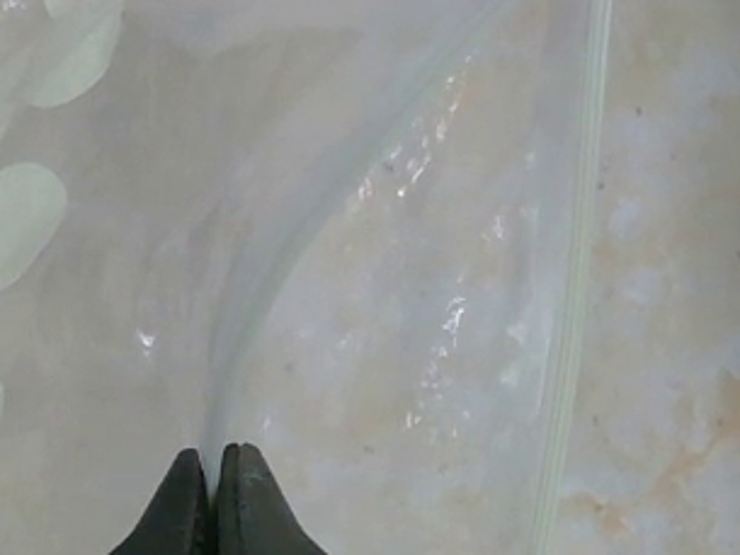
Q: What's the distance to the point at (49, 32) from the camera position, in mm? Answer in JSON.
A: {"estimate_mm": 303}
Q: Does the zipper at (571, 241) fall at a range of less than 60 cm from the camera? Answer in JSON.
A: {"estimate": true}
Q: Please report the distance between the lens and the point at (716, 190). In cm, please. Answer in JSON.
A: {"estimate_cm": 34.3}
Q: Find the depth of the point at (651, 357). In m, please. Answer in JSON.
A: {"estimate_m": 0.325}
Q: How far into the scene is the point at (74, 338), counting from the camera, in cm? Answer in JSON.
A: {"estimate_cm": 28.3}
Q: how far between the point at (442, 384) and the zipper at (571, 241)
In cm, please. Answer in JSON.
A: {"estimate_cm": 5.6}
